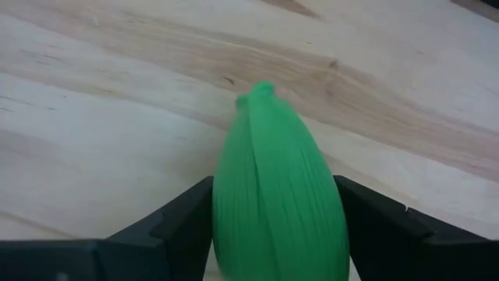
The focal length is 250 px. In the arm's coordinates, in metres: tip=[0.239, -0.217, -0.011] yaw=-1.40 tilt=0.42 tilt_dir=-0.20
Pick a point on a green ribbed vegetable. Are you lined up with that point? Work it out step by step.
Green ribbed vegetable: at (277, 211)
Spot straight below the gripper: (274, 185)
Error right in the picture ~ -0.007 m
Error up in the picture ~ -0.002 m
Picture right, in the arm's axes = (cos(yaw), sin(yaw)) = (cos(-1.40), sin(-1.40)) = (0.170, -0.985)
Picture up, in the arm's axes = (-sin(yaw), cos(yaw)) = (0.985, 0.170)
Move = error right * picture right + error up * picture up = -0.007 * (0.170, -0.985) + (-0.002) * (0.985, 0.170) = (-0.003, 0.007) m
New position = tip + move = (0.239, -0.217) + (-0.003, 0.007) = (0.236, -0.210) m
Distance to move = sqrt((-0.003)**2 + 0.007**2) = 0.008 m
Lined up (within 0.02 m)? 0.008 < 0.02, so yes
